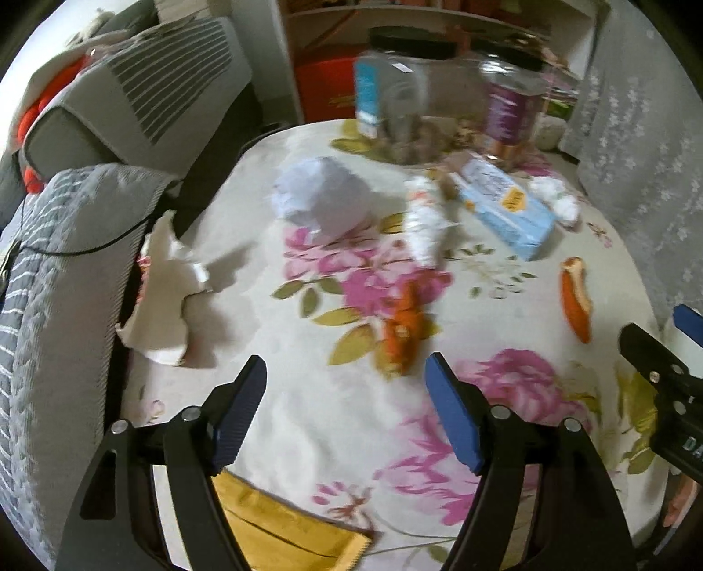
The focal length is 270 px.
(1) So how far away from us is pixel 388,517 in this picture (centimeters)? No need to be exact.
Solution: 14 cm
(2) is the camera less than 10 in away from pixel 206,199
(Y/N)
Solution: N
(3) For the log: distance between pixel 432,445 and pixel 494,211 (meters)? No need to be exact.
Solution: 0.21 m
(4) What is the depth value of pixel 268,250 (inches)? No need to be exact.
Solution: 10 in
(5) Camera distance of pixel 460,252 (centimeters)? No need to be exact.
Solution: 23 cm
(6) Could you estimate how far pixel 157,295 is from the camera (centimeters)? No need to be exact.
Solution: 21 cm
